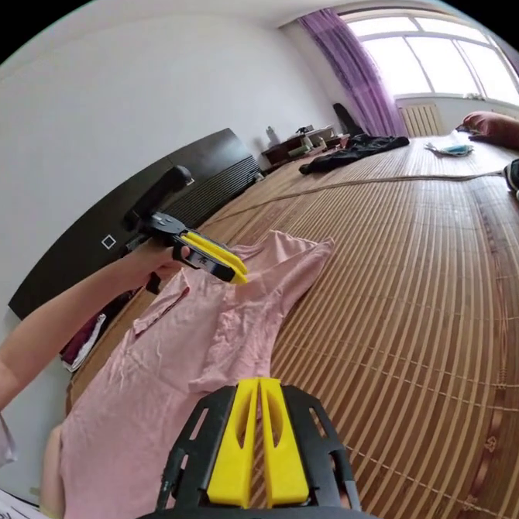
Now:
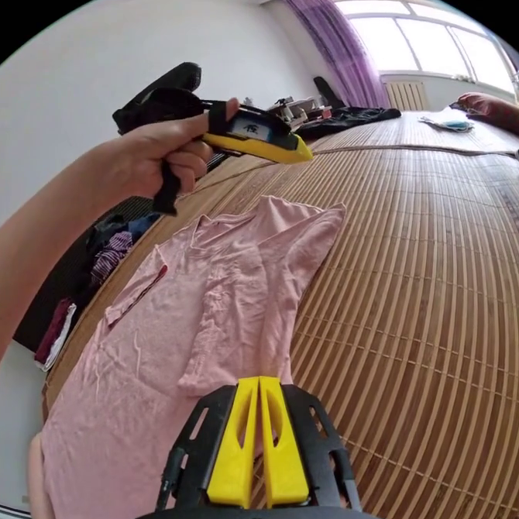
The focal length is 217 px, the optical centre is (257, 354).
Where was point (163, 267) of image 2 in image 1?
[186, 288]
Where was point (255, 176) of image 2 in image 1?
[270, 208]
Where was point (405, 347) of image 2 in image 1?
[360, 353]
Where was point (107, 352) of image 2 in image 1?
[132, 356]
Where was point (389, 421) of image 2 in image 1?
[340, 409]
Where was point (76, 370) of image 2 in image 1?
[102, 371]
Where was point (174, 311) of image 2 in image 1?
[192, 325]
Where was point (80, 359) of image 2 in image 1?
[108, 362]
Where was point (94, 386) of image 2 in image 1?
[119, 384]
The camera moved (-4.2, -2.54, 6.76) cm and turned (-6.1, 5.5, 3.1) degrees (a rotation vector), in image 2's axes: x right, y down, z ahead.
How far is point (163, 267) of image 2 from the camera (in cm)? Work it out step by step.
Same point in image 1: (186, 288)
Lens distortion: too large to triangulate
Depth by eye ≈ 50.1 cm
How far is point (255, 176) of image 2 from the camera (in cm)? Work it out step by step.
Same point in image 1: (270, 208)
Lens distortion: too large to triangulate
Depth by eye ≈ 58.7 cm
